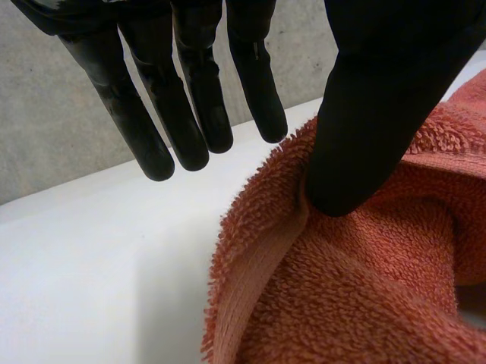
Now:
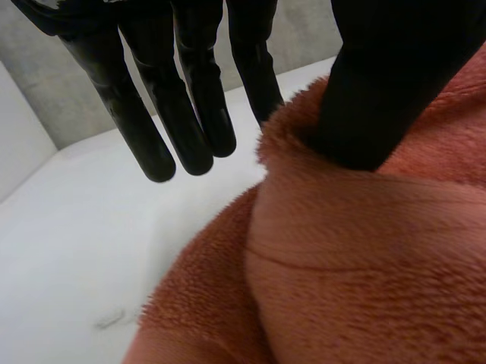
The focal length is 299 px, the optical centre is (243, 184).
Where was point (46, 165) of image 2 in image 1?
out of view
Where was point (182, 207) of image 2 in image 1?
[122, 295]
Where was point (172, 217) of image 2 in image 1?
[109, 310]
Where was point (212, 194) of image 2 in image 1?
[157, 277]
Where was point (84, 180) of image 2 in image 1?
[9, 256]
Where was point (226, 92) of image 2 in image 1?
hidden
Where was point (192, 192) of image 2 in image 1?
[135, 273]
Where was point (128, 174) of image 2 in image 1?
[63, 248]
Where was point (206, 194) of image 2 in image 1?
[151, 277]
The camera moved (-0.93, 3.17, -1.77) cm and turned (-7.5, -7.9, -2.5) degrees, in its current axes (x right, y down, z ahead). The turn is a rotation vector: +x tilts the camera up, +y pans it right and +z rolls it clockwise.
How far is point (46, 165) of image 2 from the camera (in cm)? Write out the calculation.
Match in image 1: out of view, so can't triangulate
Depth by eye ≈ 57.2 cm
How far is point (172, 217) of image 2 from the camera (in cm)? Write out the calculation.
Match in image 1: (109, 310)
Lens distortion: small
With the camera's turn undone = (109, 310) rotated by (7.5, 7.9, 2.5) degrees = (156, 257)
Disparity in y = 257 − 217 = 40 px
Pixels from centre = 257 − 184 = 73 px
Depth = (focal length × move down − pixels from centre × move ahead) ÷ disparity = (299 × 3.17 − 73 × (-1.77)) ÷ 40 = (947.83 − (-129.21)) ÷ 40 = 1077.04 ÷ 40 = 26.9 cm
